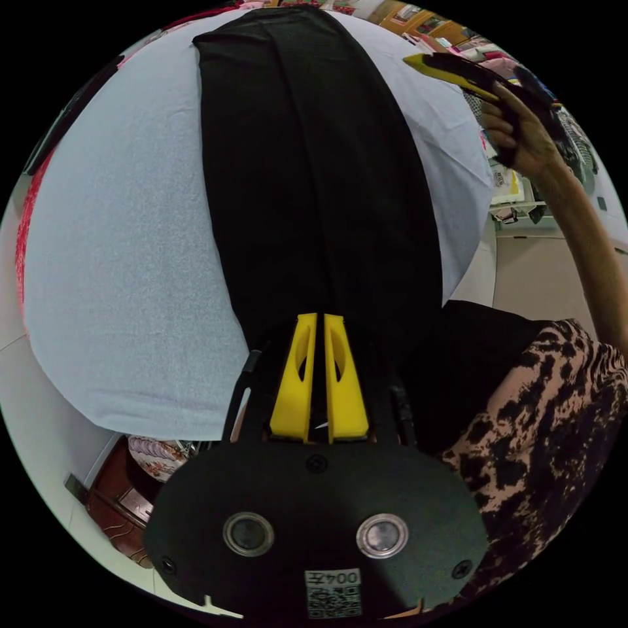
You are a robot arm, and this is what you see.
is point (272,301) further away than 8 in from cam no
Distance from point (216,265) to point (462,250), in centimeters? roughly 30.0 cm
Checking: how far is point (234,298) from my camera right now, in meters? roughly 0.152 m
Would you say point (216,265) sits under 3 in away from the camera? no
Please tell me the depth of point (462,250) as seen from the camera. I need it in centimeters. roughly 19.8 cm
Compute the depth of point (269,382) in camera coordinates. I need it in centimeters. roughly 7.7 cm
